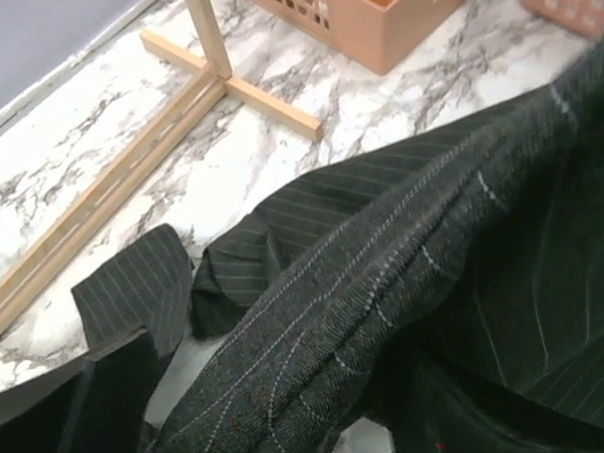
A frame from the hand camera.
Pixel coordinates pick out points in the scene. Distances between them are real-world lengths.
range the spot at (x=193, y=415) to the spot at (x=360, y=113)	492 millimetres
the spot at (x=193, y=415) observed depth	119 millimetres
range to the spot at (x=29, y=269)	496 millimetres
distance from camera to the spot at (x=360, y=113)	574 millimetres
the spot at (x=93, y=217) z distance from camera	535 millimetres
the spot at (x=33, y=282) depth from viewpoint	506 millimetres
